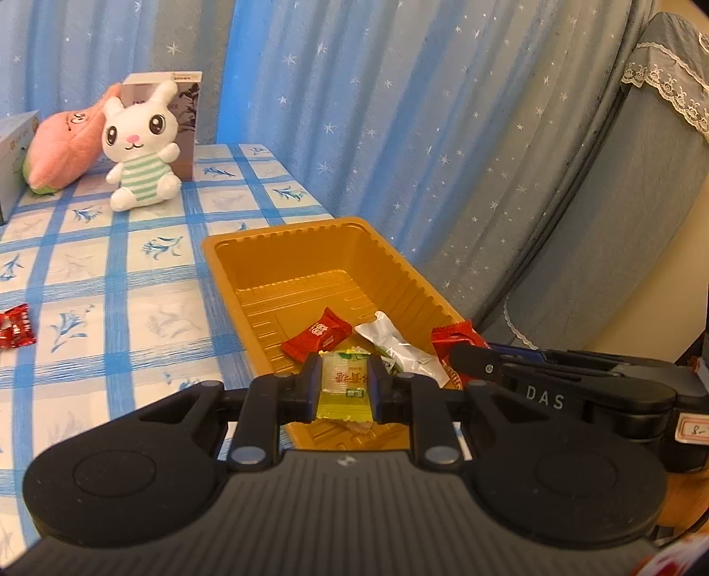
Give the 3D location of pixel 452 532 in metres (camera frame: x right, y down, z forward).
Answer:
(0.017, 0.040, 0.039)

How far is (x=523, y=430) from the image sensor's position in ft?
0.206

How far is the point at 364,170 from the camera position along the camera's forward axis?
828 mm

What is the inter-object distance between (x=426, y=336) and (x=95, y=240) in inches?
17.91

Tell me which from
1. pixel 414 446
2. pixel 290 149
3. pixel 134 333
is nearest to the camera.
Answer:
pixel 414 446

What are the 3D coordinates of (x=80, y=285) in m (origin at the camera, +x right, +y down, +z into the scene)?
(-0.320, 0.006, 0.305)

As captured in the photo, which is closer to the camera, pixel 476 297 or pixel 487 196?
pixel 487 196

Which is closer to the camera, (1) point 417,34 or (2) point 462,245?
(1) point 417,34

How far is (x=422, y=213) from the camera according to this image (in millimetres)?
1045

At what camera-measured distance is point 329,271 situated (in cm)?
44.8

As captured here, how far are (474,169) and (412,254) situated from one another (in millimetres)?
372

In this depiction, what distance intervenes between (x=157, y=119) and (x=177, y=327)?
1.004ft

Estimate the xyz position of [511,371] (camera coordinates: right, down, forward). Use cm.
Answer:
(7.9, 4.4, 14.1)

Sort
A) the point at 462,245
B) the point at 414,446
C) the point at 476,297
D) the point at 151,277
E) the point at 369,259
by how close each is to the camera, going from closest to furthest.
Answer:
the point at 414,446, the point at 151,277, the point at 369,259, the point at 462,245, the point at 476,297

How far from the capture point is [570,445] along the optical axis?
0.054 metres

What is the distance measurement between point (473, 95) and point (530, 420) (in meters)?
0.967

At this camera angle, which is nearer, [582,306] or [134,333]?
[134,333]

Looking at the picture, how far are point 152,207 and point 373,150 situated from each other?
1.805ft

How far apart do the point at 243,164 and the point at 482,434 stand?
681mm

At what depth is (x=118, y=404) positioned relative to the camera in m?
0.233

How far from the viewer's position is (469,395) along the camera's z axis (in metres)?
0.089

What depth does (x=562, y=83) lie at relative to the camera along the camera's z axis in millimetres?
768

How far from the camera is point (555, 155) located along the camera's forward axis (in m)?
0.918
